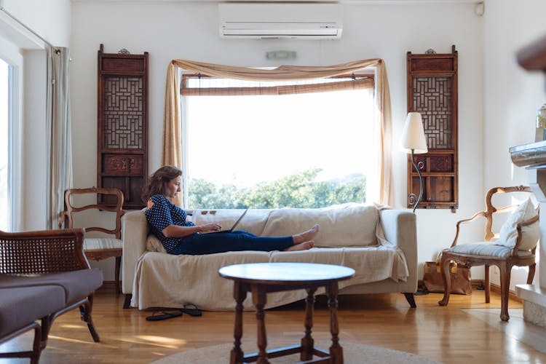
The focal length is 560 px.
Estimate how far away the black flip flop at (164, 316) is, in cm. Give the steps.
Edge pixels: (145, 318), (183, 313)
True span ≈ 25.2 cm
Span in the image = √((183 − 145)² + (318 − 313)²) = 38 px
Depth = focal length × true span ÷ span in the image = 560 × 25.2 ÷ 38 = 371.4 cm
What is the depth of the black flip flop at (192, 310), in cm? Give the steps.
Edge pixels: (182, 306), (202, 314)
True span ≈ 14.9 cm
Span in the image = √((202 − 182)² + (314 − 306)²) = 22 px
Depth = focal length × true span ÷ span in the image = 560 × 14.9 ÷ 22 = 379.3 cm
